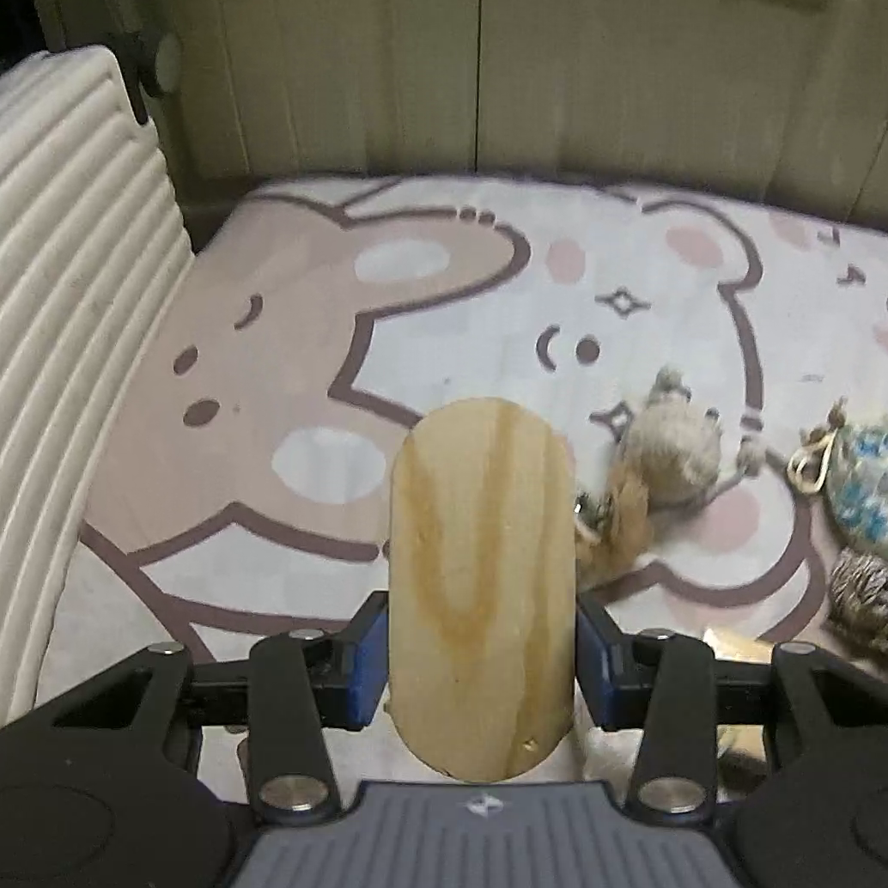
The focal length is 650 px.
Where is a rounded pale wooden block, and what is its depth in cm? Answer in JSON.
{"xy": [486, 712], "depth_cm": 12.1}
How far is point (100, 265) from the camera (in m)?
0.32
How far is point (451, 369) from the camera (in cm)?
36.5
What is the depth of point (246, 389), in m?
0.36
